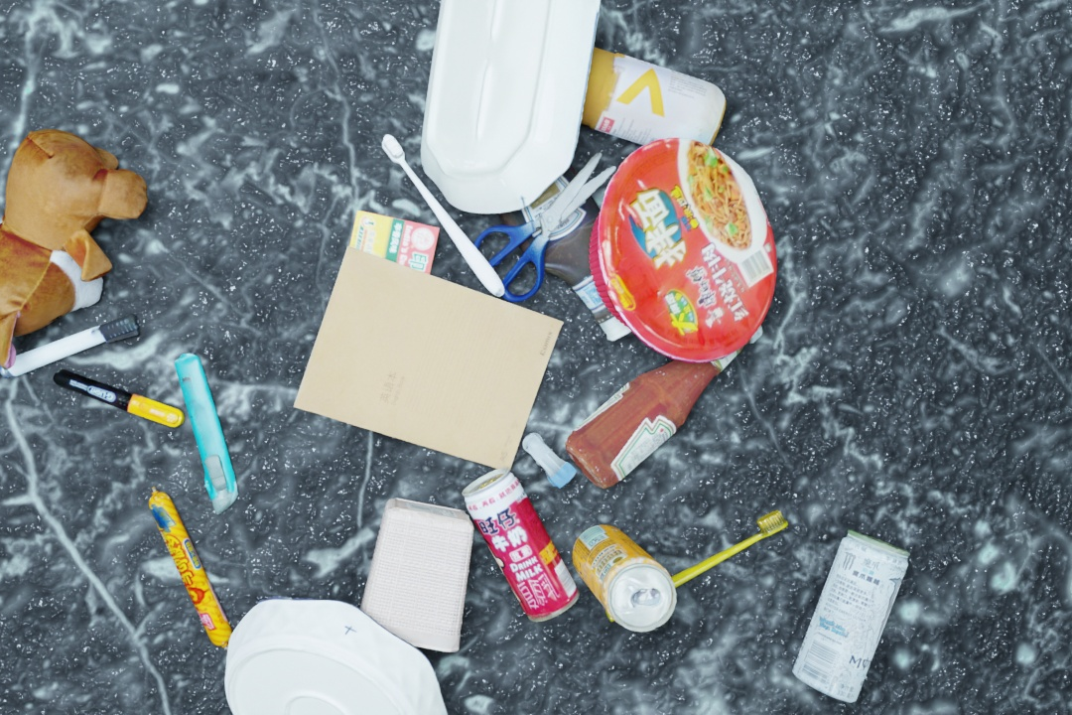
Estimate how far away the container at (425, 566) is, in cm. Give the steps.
Edges: (437, 505), (412, 645)
Actual size: about 12.7 cm
Size in the image = sqrt((437 - 412)^2 + (645 - 505)^2) = 142 px
Focal length: about 910 px
Depth = focal length * actual size / size in the image = 910 * 12.7 / 142 = 81.4 cm
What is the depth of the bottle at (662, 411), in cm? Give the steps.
Edges: (590, 481), (737, 351)
Actual size: about 17.7 cm
Size in the image = sqrt((737 - 590)^2 + (481 - 351)^2) = 196 px
Depth = focal length * actual size / size in the image = 910 * 17.7 / 196 = 82.2 cm
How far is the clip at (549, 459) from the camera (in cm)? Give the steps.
Edges: (523, 439), (569, 481)
Actual size: about 5.9 cm
Size in the image = sqrt((569 - 523)^2 + (481 - 439)^2) = 62 px
Depth = focal length * actual size / size in the image = 910 * 5.9 / 62 = 86.6 cm
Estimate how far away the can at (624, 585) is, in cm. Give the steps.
Edges: (576, 541), (668, 620)
Actual size: about 10.5 cm
Size in the image = sqrt((668 - 576)^2 + (620 - 541)^2) = 121 px
Depth = focal length * actual size / size in the image = 910 * 10.5 / 121 = 79.0 cm
